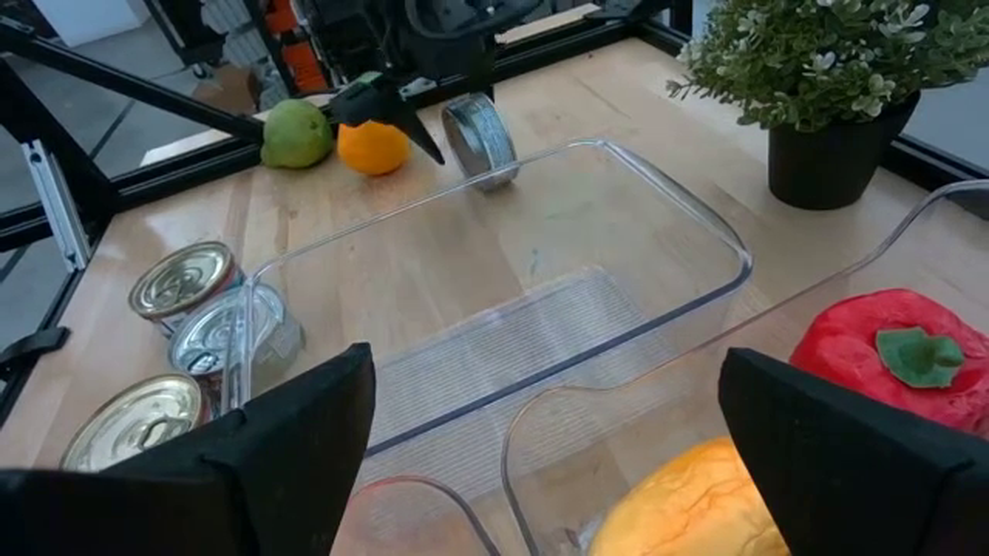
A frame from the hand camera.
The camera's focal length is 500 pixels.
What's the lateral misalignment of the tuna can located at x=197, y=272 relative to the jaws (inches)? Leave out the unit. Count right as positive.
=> -10.1
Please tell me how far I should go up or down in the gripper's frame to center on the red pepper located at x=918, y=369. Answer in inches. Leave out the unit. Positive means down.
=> 1.7
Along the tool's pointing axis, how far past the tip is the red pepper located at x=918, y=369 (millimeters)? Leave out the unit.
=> 71
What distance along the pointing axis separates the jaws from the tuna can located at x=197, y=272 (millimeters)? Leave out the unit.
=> 289
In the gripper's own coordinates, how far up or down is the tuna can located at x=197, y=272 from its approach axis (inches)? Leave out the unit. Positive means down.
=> 3.2
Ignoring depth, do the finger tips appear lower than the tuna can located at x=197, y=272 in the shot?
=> yes
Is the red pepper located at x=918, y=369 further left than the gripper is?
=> no
